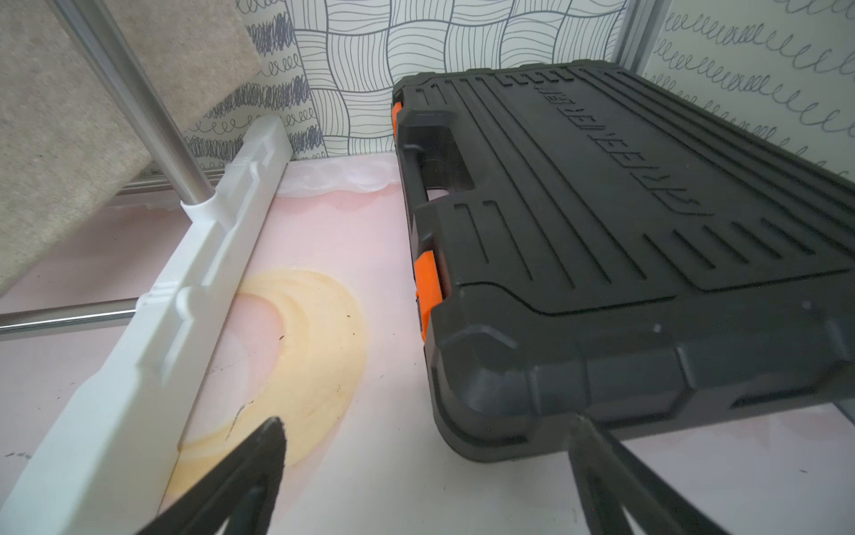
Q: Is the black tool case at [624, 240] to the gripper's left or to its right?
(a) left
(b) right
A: b
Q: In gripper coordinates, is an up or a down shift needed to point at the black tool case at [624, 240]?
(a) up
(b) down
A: a
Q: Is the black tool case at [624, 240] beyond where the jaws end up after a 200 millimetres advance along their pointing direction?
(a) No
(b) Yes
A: a
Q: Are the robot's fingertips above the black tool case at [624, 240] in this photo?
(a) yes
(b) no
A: b
